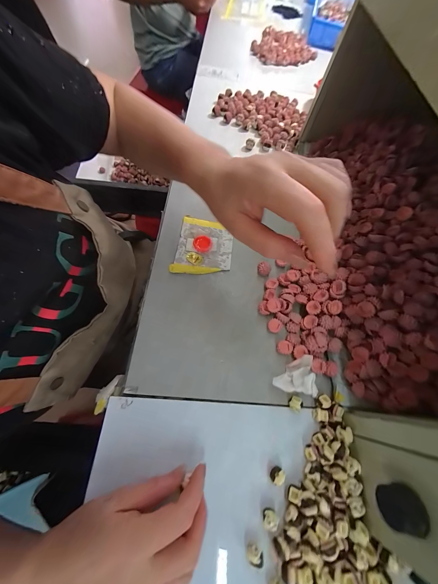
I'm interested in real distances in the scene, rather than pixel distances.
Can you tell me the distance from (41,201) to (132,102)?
6.53 inches

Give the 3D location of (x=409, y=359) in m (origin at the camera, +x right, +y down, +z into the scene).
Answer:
(0.227, 0.080, 0.252)

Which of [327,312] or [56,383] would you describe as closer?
[56,383]

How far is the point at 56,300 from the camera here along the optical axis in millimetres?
205

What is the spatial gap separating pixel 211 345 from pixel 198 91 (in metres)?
0.724

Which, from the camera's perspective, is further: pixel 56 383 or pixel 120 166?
pixel 120 166

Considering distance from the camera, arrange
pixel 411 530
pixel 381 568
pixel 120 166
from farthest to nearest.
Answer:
1. pixel 120 166
2. pixel 381 568
3. pixel 411 530

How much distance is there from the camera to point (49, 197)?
0.182 metres

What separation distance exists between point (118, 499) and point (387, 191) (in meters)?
0.521

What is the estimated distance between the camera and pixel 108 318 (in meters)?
0.250

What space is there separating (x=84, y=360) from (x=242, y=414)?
0.199m

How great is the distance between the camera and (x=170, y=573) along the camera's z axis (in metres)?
0.168

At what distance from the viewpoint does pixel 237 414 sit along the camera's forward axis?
0.844 ft

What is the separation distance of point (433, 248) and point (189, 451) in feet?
1.347

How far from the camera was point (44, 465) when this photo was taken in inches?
11.11

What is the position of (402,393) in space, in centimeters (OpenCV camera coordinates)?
(21.3, 11.8, 24.6)

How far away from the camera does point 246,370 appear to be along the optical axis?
296 mm

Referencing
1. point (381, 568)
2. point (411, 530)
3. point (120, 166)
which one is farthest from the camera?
point (120, 166)

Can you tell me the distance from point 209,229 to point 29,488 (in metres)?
0.513

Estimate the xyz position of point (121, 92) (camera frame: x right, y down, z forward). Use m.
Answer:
(-0.113, -0.231, 0.244)

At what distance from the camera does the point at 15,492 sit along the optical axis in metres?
0.332

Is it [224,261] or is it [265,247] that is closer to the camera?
[265,247]

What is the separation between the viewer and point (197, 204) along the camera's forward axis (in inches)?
16.25
